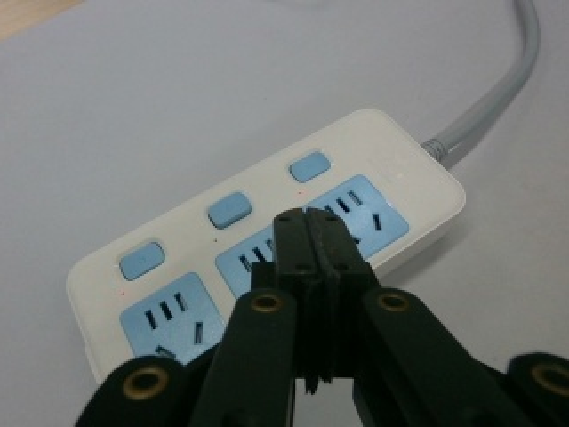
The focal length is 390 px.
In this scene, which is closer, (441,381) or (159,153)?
(441,381)

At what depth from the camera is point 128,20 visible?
0.282 meters

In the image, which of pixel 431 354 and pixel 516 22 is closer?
pixel 431 354

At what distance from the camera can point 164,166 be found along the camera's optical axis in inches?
8.55

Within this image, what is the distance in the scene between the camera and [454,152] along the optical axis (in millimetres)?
218

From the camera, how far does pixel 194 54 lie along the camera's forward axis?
0.860 ft

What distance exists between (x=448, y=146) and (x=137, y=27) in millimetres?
230

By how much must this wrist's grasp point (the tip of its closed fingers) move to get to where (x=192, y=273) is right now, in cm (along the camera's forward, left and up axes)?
(4.1, 4.3, -1.6)

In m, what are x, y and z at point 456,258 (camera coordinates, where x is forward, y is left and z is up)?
(0.188, -0.082, -0.022)

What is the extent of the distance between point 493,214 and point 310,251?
148mm

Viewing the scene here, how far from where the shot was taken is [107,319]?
0.481 ft

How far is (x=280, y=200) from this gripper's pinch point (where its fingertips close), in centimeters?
5.9

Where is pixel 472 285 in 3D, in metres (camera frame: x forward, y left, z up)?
(0.181, -0.087, -0.034)

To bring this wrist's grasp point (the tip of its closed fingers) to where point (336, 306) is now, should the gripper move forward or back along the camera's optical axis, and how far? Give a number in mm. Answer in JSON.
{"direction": "back", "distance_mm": 35}

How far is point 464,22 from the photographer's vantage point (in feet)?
0.891

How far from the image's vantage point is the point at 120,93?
0.246 m

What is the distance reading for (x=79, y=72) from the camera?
10.11 inches

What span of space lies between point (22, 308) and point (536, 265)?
24.5 cm

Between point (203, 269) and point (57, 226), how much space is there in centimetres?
9.9

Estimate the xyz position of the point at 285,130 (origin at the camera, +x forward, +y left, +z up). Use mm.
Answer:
(227, 0, 49)

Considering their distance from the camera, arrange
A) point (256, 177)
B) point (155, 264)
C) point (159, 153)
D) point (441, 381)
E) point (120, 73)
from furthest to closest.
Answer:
point (120, 73) → point (159, 153) → point (256, 177) → point (155, 264) → point (441, 381)

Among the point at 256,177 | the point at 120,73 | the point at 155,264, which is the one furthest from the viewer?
the point at 120,73

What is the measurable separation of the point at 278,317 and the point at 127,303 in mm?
103

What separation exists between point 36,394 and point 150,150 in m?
0.133

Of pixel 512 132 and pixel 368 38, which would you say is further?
pixel 368 38

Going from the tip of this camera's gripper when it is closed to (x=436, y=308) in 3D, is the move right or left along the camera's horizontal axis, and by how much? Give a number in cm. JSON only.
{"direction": "right", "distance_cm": 6.2}

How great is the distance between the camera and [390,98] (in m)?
0.238
